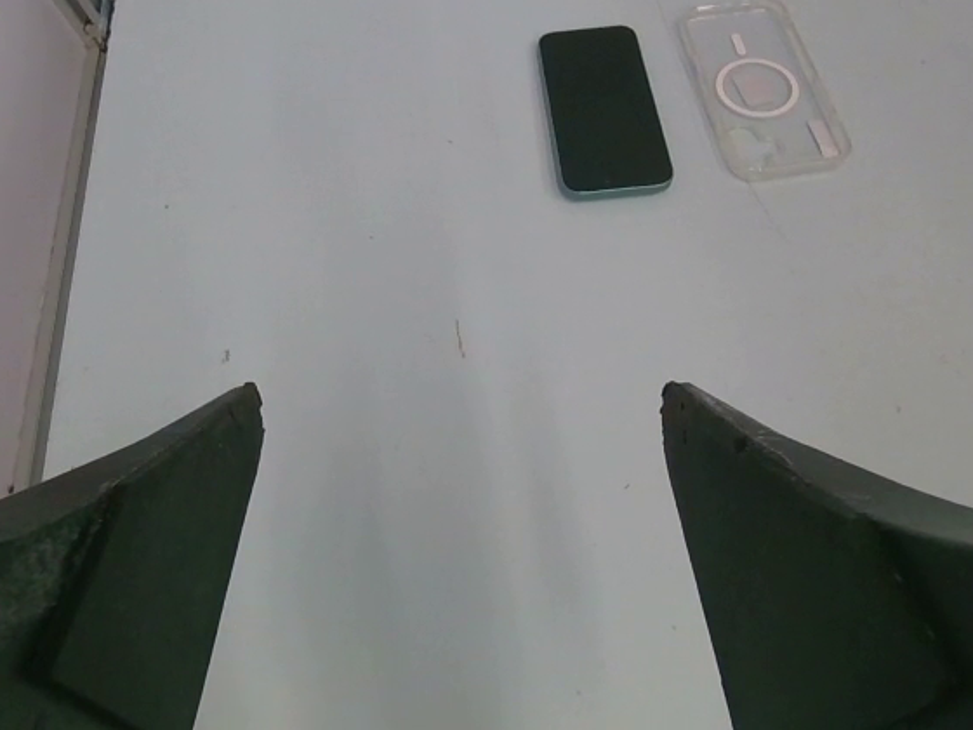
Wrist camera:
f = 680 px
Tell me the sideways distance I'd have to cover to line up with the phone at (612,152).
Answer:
Right: 9.3 cm
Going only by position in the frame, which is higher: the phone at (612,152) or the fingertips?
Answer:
The phone at (612,152)
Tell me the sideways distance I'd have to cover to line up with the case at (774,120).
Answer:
Right: 20.3 cm
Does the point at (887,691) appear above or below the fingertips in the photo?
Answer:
Below
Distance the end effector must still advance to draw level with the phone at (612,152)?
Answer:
Approx. 27.9 cm
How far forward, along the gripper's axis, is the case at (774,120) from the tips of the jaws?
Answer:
Approx. 30.5 cm
